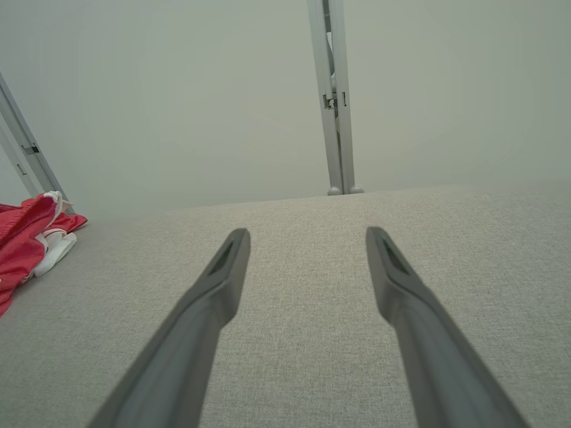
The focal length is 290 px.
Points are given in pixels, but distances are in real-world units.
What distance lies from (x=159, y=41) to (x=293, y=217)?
26.22 inches

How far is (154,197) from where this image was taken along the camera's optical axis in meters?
1.035

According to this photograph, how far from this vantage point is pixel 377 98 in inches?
29.16

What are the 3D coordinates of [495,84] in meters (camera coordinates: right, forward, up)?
(0.502, 0.666, 0.311)

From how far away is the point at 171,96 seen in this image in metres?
0.849

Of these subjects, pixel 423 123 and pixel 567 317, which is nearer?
pixel 567 317

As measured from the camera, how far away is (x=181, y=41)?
773mm

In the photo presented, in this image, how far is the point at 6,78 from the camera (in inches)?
36.24

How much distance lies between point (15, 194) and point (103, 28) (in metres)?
0.565

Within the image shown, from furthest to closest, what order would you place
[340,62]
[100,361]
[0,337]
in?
[340,62], [0,337], [100,361]

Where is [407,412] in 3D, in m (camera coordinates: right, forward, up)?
(0.084, 0.196, -0.137)

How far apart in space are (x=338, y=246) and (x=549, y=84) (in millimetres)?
707

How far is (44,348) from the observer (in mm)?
312

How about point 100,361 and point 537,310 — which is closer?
point 537,310

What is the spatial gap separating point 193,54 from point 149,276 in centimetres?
64.9

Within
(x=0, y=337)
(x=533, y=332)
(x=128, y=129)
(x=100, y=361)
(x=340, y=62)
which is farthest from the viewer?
(x=128, y=129)

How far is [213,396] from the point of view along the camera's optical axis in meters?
0.232

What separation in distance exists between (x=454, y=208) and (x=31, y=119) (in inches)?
49.54

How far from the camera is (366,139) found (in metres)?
0.795

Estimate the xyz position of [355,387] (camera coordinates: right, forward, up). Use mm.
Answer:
(53, 216, -130)

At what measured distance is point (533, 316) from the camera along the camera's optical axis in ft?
0.769

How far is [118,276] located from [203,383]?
1.279ft
